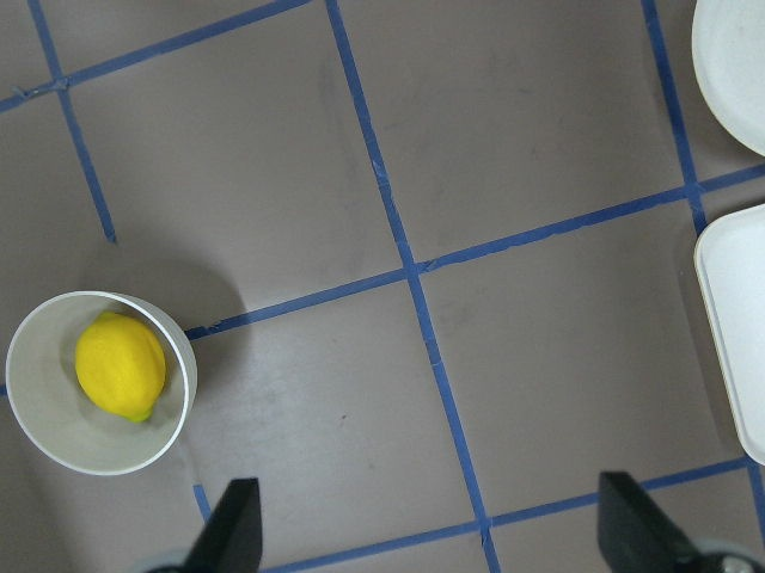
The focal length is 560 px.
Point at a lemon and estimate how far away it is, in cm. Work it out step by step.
Location: (121, 364)
Edge pixels: (76, 341), (165, 387)
Span in the image = sqrt((165 - 76)^2 + (387 - 341)^2) = 100 px
Real span ≈ 7.8 cm
Distance from the camera = focal length * real span / span in the image = 560 * 7.8 / 100 = 43.7 cm
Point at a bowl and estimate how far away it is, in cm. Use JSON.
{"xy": [48, 436], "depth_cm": 45.2}
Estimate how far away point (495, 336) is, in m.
0.474
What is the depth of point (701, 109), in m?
0.435
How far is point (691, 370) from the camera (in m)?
0.466
